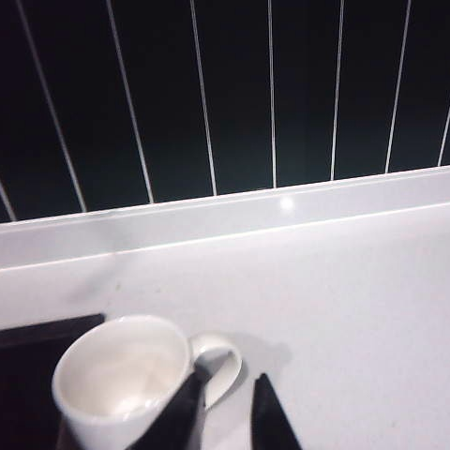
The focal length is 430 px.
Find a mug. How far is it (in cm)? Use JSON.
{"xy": [118, 375], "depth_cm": 32.2}
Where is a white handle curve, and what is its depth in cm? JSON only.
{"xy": [203, 342], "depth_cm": 31.3}
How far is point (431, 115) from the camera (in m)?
0.54
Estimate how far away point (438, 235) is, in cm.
55.0
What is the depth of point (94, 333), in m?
0.30
